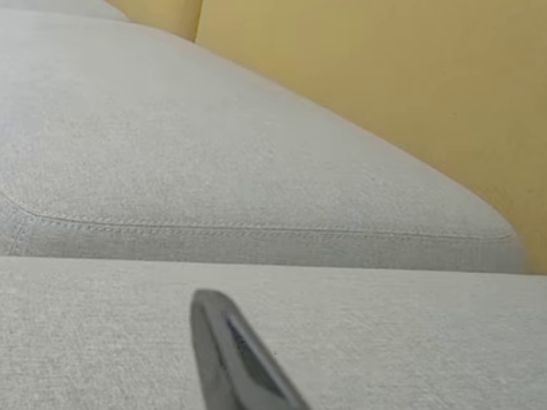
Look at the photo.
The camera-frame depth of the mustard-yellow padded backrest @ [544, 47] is 82.0 cm.
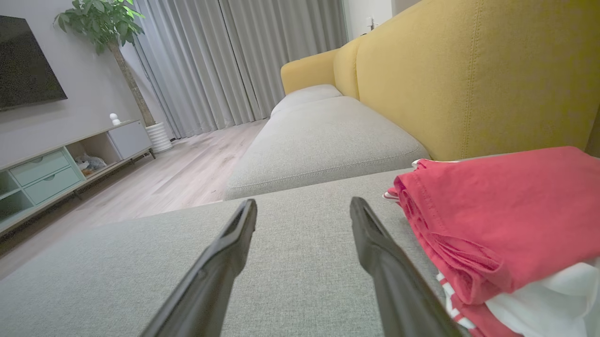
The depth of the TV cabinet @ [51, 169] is 167.0 cm.
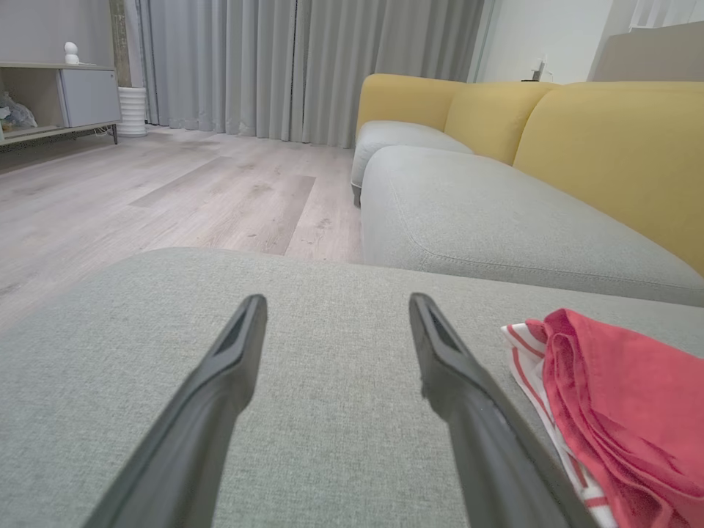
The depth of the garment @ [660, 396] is 19.6 cm.
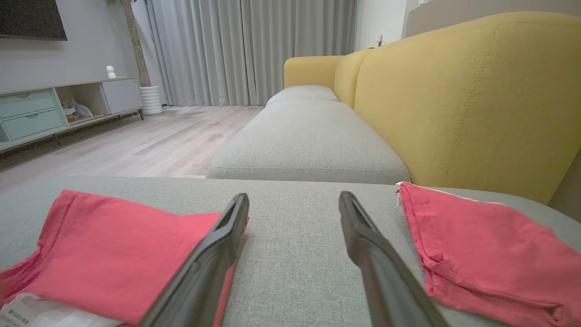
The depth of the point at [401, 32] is 145.0 cm.
